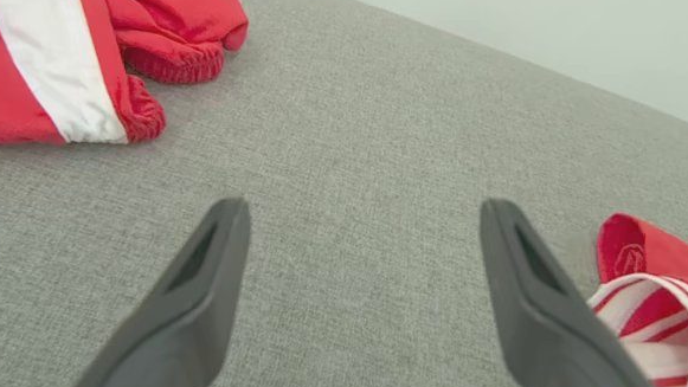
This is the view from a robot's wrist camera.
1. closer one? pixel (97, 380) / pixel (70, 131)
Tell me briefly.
Looks like pixel (97, 380).
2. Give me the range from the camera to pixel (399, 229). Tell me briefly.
Pixel (399, 229) sits about 26.9 centimeters away.
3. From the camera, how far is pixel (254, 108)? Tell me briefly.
The camera is 30.1 centimeters from pixel (254, 108).
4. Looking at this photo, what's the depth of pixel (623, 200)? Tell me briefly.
Estimated at 34.9 centimeters.
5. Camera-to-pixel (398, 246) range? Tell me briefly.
26.1 centimeters, roughly.
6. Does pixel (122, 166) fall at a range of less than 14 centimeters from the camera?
no
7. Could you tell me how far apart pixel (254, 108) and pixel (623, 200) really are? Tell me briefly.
The distance is about 22.6 centimeters.
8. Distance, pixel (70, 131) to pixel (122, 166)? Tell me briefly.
Best guess: 2.6 centimeters.
